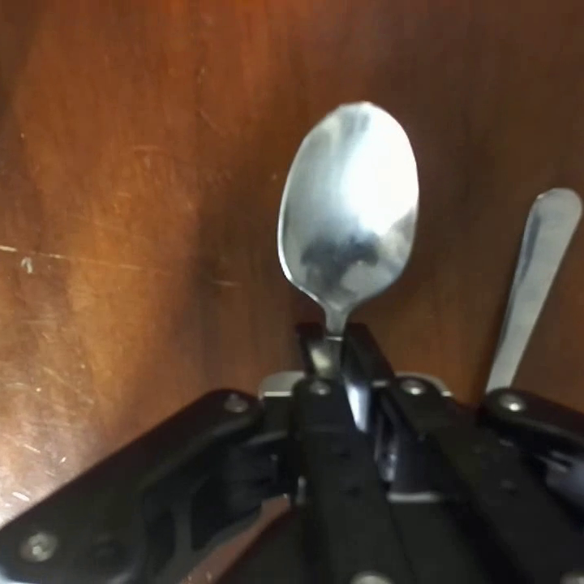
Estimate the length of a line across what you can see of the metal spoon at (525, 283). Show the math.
Real size ~ 5.7 cm
Endpoints: (490, 370), (565, 189)
Size in pixels = sqrt((565 - 490)**2 + (370 - 189)**2) = 196 px
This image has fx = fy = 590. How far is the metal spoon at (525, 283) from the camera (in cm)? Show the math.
Distance = focal length * real size / size in pixels = 590 * 5.7 / 196 = 17.2 cm
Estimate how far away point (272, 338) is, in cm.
18.4
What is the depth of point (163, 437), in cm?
10.8
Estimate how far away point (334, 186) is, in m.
0.15
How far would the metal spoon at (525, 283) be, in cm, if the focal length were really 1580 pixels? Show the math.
Distance = focal length * real size / size in pixels = 1580 * 5.7 / 196 = 45.9 cm
